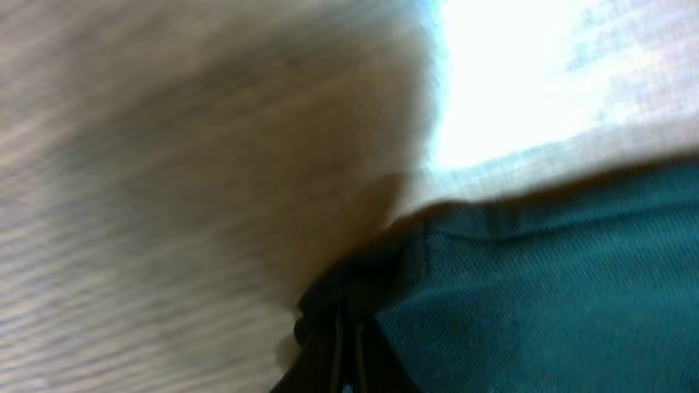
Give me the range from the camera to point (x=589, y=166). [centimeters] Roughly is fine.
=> Depth: 8cm.
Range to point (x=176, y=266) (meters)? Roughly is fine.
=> 0.10m or so.
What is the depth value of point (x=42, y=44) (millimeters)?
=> Maybe 79mm.
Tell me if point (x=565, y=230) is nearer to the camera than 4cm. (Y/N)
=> N
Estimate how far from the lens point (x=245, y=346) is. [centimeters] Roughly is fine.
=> Close to 11cm.
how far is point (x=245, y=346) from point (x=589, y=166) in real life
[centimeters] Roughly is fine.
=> Around 11cm.
